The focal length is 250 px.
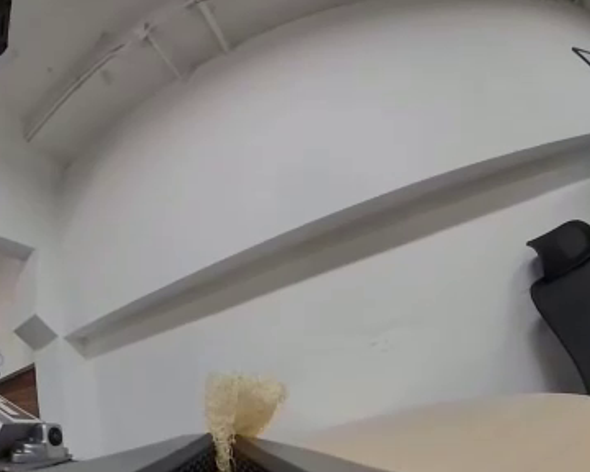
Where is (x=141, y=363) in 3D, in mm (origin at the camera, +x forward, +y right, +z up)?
(914, -715, -584)

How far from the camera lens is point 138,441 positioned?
739 mm

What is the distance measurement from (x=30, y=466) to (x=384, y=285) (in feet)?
3.30

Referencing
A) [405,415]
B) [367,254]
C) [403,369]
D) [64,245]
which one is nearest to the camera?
[405,415]

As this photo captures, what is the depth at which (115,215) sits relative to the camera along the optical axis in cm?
114.3

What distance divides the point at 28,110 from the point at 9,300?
5.376ft

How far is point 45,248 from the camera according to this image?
1059mm

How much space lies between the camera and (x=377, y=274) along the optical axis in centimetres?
94.3

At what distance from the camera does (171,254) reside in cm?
96.0

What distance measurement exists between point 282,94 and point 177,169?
638 millimetres

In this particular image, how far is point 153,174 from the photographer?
1.19 meters

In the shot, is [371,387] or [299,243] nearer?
[371,387]

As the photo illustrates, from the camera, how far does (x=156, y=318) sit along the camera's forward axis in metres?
1.00

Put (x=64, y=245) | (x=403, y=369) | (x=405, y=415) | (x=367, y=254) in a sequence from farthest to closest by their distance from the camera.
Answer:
(x=64, y=245), (x=367, y=254), (x=403, y=369), (x=405, y=415)

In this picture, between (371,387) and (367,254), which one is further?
(367,254)

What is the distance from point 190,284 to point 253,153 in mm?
633

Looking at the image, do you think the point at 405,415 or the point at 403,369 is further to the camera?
the point at 403,369

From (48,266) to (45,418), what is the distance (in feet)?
3.09

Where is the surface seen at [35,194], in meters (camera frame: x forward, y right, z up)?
(1.169, -1.716, 0.429)

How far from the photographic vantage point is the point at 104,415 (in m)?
0.81

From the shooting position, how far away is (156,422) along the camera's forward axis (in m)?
0.78

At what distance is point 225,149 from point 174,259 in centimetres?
56.4

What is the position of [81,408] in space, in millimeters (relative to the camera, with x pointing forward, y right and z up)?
(761, -1094, -862)
